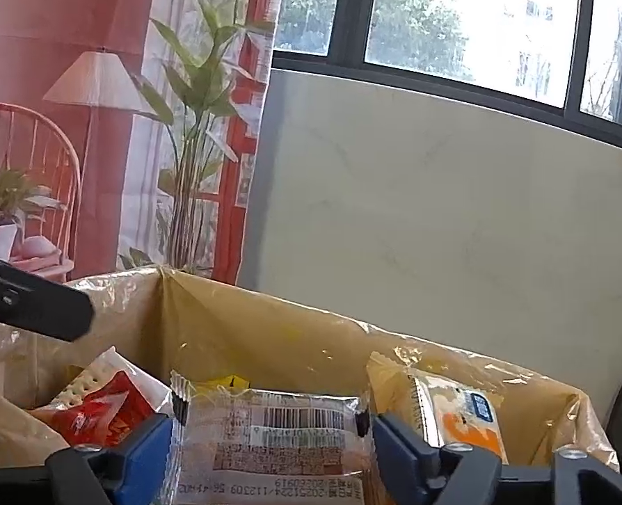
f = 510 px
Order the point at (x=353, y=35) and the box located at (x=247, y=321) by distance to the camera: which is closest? The box located at (x=247, y=321).
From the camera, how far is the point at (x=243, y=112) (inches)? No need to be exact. 49 inches.
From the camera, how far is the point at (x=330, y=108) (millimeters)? 1441 millimeters.
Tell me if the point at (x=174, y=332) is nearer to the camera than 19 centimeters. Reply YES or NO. NO.
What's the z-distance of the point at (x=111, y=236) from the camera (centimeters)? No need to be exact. 108 centimeters.
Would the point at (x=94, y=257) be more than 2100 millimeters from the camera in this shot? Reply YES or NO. NO.
